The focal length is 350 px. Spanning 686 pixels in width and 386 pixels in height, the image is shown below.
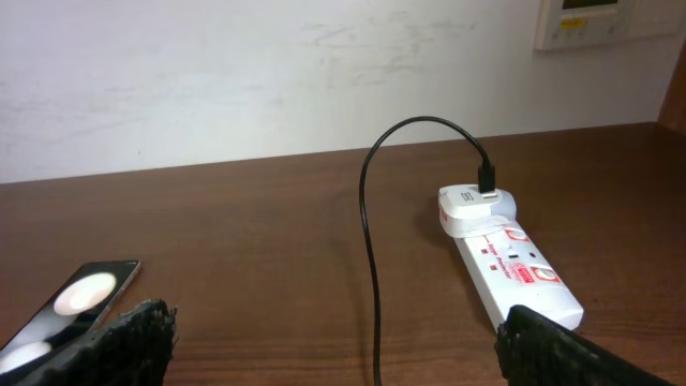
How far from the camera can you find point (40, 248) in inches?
17.53

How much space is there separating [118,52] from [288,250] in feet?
1.405

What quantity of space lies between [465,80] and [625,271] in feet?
1.204

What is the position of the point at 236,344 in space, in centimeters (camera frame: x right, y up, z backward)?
(-8.7, -12.8, -29.1)

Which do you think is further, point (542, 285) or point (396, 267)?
point (396, 267)

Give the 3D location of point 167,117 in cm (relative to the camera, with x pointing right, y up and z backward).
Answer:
(-29.3, 12.7, -58.9)

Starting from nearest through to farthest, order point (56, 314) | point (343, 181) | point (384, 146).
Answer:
point (56, 314) < point (343, 181) < point (384, 146)

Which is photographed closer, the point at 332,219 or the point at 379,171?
the point at 332,219

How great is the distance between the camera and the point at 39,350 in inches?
11.72

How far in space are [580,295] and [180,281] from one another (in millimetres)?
384

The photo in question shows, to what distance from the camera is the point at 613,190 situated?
1.444 ft

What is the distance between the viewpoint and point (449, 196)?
350 mm

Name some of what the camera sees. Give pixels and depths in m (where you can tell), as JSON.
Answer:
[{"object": "phone", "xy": [74, 300], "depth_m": 0.346}, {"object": "cable", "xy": [369, 247]}, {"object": "white plug", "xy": [471, 206], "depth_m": 0.336}, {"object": "socket", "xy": [515, 267], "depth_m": 0.302}, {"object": "wall panel", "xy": [584, 21], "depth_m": 0.527}]

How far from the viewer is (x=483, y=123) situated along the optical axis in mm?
612

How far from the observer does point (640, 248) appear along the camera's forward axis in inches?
13.61

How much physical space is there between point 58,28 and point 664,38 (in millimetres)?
939

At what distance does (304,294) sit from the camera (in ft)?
1.096

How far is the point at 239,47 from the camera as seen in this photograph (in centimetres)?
53.9
